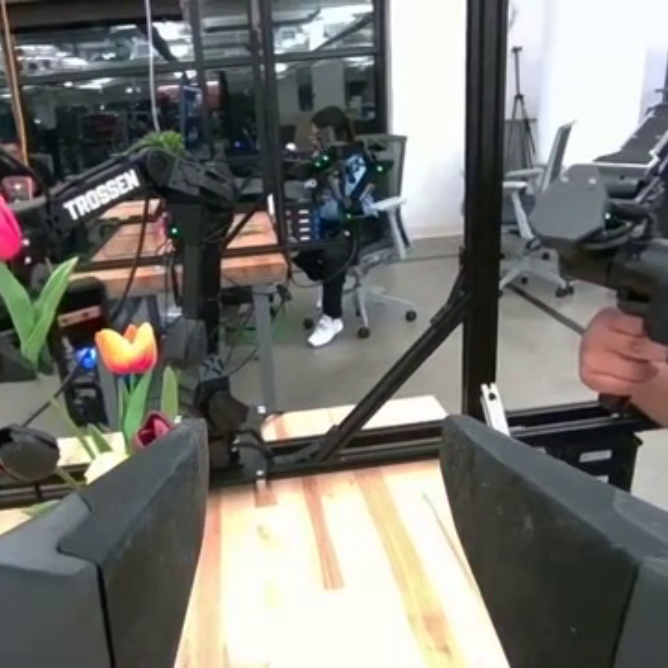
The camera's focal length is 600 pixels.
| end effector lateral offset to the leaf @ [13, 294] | 0.220 m left |
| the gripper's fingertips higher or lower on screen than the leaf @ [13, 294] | lower |
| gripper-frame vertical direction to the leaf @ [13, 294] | down |
